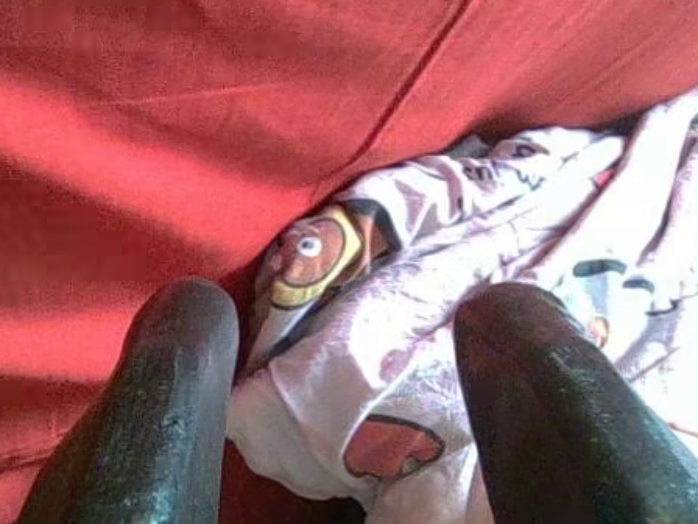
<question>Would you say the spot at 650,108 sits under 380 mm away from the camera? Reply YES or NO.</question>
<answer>NO</answer>
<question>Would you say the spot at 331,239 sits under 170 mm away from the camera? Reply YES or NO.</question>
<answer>NO</answer>
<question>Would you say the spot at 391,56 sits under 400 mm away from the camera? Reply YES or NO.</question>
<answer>YES</answer>
